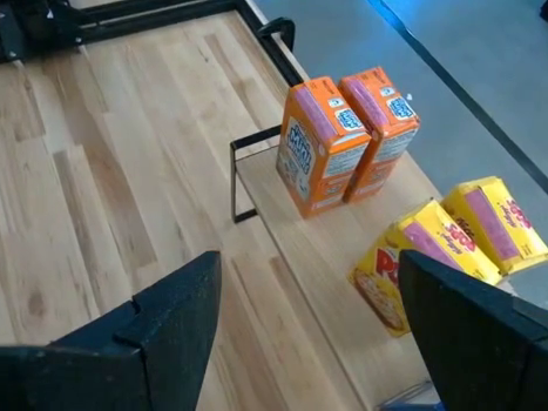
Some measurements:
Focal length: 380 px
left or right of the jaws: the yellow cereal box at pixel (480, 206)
Pretty sure it's right.
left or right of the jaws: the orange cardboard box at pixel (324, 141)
Pretty sure it's right.
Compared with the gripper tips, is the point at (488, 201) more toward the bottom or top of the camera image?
The point at (488, 201) is closer to the top edge than the gripper tips.
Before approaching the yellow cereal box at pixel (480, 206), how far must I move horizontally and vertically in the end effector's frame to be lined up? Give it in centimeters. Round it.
It's 14 centimeters right and 5 centimeters down.
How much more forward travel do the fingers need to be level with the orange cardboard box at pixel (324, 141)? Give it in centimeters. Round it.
About 20 centimeters, forward only.
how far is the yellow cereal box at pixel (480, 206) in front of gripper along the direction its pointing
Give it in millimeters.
Looks like 166 millimeters.
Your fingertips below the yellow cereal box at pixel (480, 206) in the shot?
Yes.
